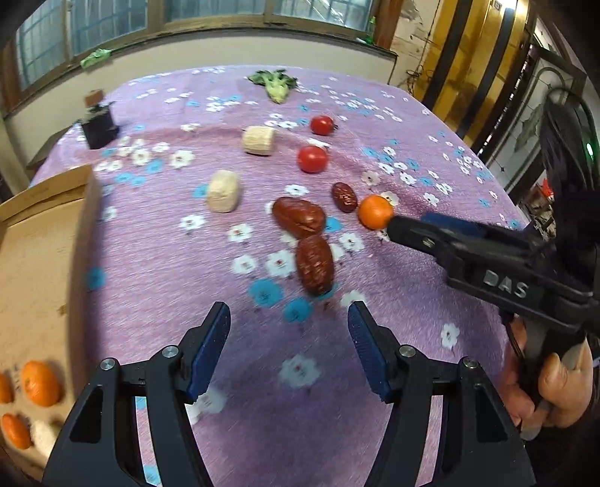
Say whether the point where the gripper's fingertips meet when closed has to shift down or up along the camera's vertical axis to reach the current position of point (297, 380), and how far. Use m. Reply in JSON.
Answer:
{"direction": "down", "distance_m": 0.050}

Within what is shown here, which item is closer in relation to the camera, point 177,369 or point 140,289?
point 177,369

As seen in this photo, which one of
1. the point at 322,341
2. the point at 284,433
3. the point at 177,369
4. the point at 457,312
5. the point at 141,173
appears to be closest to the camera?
the point at 177,369

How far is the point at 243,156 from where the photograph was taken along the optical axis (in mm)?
241

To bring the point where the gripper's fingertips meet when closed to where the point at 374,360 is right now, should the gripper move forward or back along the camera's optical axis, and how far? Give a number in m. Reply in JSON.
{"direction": "back", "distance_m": 0.055}

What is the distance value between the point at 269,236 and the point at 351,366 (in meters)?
0.118

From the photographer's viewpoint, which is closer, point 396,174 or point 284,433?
point 284,433

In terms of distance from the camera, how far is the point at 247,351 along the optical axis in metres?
0.135

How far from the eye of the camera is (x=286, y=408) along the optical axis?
117mm

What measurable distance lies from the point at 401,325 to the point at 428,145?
36.4 centimetres

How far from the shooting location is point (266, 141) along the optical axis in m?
0.225

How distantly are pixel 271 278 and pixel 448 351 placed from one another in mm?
162

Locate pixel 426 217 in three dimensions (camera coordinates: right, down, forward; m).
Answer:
(0.116, -0.024, 0.169)

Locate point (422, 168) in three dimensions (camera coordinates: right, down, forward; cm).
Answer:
(19.9, -11.6, 29.1)

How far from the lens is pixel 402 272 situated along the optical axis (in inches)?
7.24

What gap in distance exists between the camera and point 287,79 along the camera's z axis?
1.255ft

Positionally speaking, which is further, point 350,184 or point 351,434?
point 350,184

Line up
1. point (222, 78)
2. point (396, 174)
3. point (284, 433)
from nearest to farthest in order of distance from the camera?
point (284, 433)
point (396, 174)
point (222, 78)

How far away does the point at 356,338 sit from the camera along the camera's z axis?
10.1 cm

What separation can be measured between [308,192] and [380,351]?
0.568 ft

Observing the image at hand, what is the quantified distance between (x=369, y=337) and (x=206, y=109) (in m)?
0.380

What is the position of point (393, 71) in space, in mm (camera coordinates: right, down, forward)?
(656, -1090, 1030)

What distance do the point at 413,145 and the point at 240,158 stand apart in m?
0.297

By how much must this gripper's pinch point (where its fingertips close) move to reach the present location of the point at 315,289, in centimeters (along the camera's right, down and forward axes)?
(1.9, -0.5, 2.5)

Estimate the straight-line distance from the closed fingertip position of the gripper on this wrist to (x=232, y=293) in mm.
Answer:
47

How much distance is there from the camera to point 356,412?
0.387 ft

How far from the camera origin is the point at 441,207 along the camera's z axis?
0.243 m
